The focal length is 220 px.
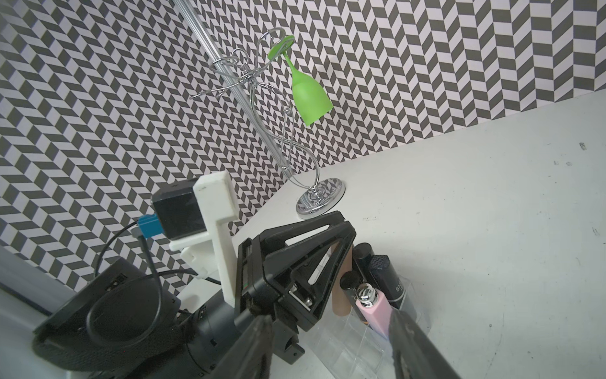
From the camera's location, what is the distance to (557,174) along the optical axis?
0.875 ft

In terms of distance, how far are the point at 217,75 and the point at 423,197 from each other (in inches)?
31.43

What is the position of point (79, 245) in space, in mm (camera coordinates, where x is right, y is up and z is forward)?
(-520, -124, 543)

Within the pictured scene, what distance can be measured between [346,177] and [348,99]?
211mm

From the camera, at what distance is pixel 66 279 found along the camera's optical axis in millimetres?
524

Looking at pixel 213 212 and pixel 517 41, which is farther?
pixel 517 41

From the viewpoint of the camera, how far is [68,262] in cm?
52.9

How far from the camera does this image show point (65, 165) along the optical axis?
0.55 metres

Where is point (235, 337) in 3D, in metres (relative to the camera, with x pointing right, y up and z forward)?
(-0.055, -0.113, 0.177)

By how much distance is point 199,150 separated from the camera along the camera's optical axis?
0.75 m

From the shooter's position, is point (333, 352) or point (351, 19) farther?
point (351, 19)

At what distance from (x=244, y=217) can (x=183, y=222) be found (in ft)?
2.30

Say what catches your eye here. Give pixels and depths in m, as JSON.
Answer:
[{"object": "organizer", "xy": [344, 361], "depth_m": 0.232}, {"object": "pink lipstick", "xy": [374, 313], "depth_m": 0.170}]

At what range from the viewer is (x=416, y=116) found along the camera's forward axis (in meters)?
0.54

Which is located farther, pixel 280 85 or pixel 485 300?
pixel 280 85

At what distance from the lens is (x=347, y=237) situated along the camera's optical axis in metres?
0.19

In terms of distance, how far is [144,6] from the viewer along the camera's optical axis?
0.69 metres

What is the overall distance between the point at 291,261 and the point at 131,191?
2.092ft
